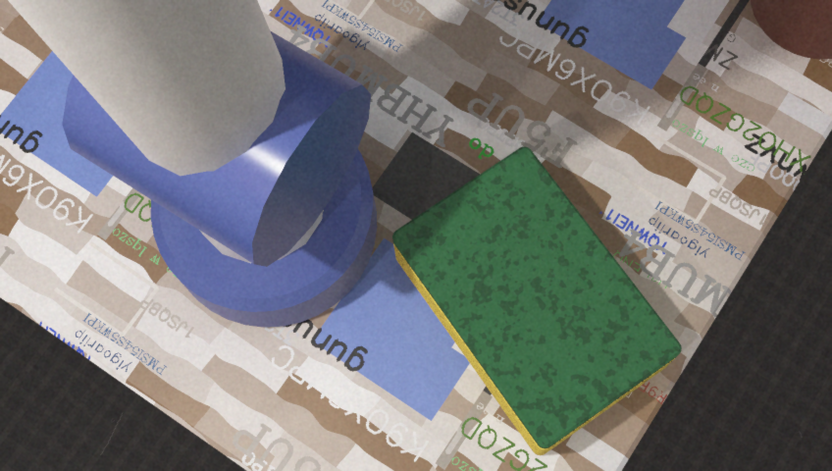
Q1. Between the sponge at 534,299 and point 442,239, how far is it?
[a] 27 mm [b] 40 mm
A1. b

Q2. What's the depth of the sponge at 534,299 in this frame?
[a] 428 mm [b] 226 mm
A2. a

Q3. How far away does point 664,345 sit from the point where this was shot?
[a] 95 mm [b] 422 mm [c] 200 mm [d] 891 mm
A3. b

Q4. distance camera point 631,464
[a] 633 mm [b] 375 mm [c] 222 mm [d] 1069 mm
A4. d

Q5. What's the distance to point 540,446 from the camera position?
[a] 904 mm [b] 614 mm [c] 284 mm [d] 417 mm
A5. d

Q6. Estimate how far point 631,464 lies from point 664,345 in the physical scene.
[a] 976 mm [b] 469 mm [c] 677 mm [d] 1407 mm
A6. c

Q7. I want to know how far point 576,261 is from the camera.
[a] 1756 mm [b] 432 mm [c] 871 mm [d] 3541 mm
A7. b

